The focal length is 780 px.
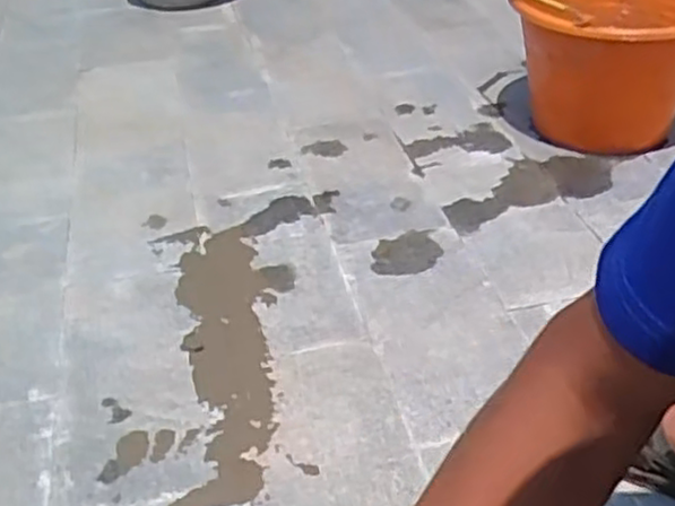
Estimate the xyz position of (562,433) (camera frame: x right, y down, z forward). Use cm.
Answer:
(9.8, 7.9, 34.4)

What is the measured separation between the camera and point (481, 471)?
14.24 inches

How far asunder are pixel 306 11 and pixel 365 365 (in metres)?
0.99

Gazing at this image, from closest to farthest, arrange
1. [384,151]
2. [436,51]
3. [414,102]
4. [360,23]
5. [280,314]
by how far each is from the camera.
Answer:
[280,314] → [384,151] → [414,102] → [436,51] → [360,23]

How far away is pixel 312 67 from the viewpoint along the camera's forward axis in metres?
1.32

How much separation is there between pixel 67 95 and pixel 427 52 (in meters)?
0.61

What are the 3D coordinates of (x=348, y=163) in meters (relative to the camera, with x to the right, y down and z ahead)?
(0.016, -0.124, 1.065)

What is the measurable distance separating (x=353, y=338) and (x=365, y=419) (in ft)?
0.35

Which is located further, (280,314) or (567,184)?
(567,184)

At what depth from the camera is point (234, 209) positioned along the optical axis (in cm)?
97.8

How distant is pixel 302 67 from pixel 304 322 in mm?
638

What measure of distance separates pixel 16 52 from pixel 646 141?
1.13 meters

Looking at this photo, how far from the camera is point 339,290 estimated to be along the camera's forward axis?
845 millimetres

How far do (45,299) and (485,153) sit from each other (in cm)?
60.6

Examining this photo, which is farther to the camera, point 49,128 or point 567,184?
point 49,128

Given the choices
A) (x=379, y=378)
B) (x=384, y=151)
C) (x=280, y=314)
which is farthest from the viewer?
(x=384, y=151)

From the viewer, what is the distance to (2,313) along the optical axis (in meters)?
0.85

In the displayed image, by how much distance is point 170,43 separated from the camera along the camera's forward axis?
4.863 ft

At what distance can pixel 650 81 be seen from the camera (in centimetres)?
101.7

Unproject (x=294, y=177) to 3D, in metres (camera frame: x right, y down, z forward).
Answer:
(-0.057, -0.101, 1.037)

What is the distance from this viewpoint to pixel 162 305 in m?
0.83

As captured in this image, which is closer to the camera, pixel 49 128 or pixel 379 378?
pixel 379 378

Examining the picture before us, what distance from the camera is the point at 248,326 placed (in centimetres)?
80.5
